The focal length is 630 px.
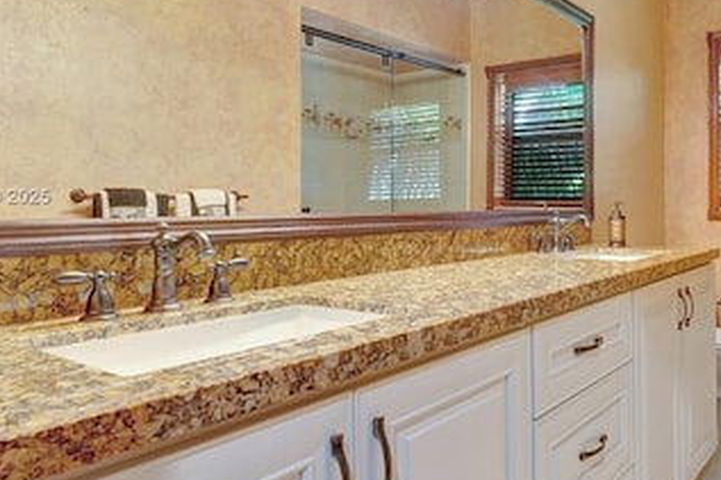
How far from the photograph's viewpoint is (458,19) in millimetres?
1862

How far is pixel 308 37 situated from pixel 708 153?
2.40 m

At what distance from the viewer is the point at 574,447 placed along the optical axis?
4.30 feet

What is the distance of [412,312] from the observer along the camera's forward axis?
108 cm

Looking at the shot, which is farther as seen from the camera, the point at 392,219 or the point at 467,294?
the point at 392,219

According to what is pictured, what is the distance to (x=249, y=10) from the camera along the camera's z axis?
4.43 ft

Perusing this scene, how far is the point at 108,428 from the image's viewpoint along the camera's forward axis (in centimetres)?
64

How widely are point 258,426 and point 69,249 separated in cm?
56

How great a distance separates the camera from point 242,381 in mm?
730

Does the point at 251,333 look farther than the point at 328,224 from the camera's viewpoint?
No

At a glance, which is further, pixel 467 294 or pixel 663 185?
pixel 663 185

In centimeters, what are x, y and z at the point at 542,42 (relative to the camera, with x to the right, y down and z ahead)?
(67, -72, 217)

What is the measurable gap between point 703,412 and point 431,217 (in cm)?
123

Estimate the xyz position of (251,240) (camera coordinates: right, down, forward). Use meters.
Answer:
(-0.21, 0.00, 1.38)

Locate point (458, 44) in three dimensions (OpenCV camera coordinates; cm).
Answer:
(30, -60, 186)

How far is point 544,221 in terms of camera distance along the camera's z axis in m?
2.26

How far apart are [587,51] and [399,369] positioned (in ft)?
6.43

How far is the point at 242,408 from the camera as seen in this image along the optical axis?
73 centimetres

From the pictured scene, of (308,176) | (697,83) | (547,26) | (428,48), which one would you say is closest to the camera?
(308,176)

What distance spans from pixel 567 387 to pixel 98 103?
103 cm

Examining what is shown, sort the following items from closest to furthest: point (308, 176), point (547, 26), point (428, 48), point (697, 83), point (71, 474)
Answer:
point (71, 474), point (308, 176), point (428, 48), point (547, 26), point (697, 83)

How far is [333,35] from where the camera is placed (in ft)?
4.96

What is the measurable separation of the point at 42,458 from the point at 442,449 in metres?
0.56
